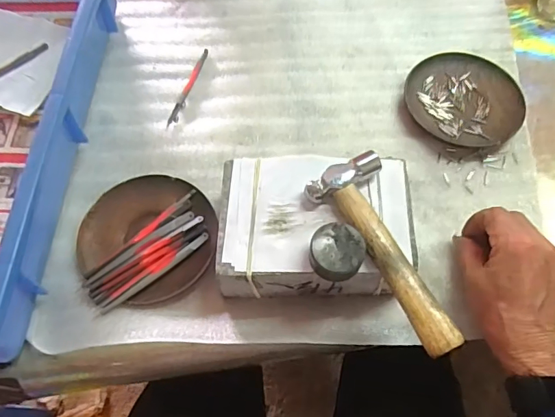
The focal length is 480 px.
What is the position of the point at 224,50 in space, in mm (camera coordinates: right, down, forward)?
(-57, -170, 513)

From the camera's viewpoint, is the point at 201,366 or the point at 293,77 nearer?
the point at 201,366

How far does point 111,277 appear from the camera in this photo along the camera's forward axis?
0.378m

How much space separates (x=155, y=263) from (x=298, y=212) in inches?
4.89

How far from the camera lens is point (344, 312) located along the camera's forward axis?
0.384m

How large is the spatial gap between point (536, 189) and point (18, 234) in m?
0.437

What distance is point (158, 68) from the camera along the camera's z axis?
0.504 m

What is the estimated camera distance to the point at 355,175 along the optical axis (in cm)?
35.7

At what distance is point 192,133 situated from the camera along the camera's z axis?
1.514ft

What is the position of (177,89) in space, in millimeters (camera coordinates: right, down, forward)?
(-103, -122, 490)

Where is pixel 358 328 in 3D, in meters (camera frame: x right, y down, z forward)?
(0.064, 0.095, 0.378)

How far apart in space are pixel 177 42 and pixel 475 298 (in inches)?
15.49

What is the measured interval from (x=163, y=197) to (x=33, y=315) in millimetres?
141

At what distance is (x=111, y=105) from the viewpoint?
1.575 feet

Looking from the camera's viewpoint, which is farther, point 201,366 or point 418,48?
point 418,48

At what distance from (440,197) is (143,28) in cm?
36.7

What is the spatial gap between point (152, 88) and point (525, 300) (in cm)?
38.9

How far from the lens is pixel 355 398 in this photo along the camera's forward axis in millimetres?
469

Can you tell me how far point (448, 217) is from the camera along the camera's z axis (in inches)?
16.73

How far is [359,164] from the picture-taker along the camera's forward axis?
35.8 centimetres

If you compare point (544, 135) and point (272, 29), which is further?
point (272, 29)

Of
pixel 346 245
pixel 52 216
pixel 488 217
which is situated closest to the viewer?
pixel 346 245

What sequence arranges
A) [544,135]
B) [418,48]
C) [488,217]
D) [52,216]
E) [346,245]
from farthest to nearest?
1. [418,48]
2. [544,135]
3. [52,216]
4. [488,217]
5. [346,245]
